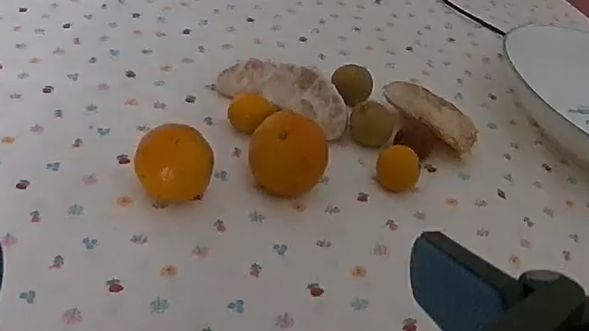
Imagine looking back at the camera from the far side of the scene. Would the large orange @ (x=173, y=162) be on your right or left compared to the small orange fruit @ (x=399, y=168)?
right
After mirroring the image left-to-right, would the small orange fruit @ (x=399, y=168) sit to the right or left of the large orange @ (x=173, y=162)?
left
